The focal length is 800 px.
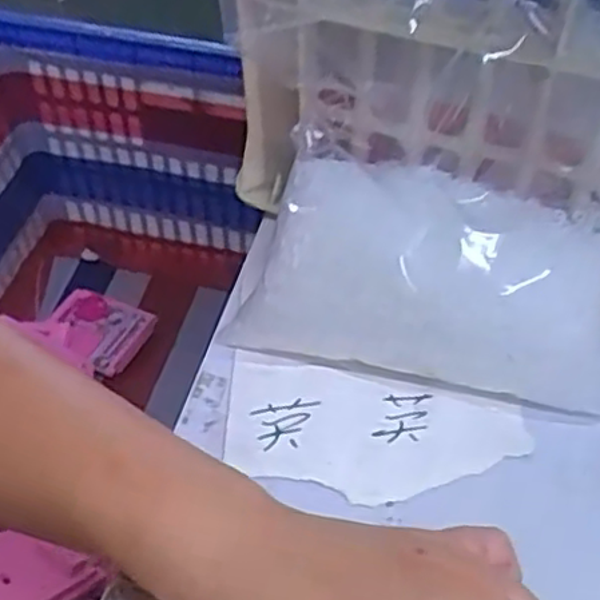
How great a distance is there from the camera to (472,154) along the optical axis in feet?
1.414

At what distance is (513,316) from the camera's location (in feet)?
1.199

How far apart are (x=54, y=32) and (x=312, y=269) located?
0.875m

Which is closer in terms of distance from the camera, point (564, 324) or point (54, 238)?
point (564, 324)

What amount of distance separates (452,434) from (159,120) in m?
0.882

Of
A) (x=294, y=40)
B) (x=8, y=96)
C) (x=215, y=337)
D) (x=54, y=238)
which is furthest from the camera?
(x=54, y=238)

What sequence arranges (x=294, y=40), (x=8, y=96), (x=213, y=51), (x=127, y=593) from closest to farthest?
(x=127, y=593) → (x=294, y=40) → (x=213, y=51) → (x=8, y=96)

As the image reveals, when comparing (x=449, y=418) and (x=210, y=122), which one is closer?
(x=449, y=418)

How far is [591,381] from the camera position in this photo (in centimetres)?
38.0

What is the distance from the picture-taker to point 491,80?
1.272ft

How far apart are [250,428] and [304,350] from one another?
0.051 m

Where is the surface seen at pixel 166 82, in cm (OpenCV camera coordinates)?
(-18.1, -29.3, 112.1)

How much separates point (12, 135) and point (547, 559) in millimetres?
1115

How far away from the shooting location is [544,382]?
0.381 metres

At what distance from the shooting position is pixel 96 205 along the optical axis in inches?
52.08

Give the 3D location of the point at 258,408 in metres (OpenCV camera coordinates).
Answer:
(-0.021, 0.054, 0.394)

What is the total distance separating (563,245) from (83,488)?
233mm

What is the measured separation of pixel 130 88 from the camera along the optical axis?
112.2 centimetres

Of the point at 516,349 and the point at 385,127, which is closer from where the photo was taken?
the point at 516,349

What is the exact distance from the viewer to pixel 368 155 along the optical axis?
417 mm

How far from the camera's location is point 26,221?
1386 mm

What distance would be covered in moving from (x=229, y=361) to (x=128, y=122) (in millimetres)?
823

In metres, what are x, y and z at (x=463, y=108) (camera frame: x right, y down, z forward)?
(0.080, -0.093, 0.404)
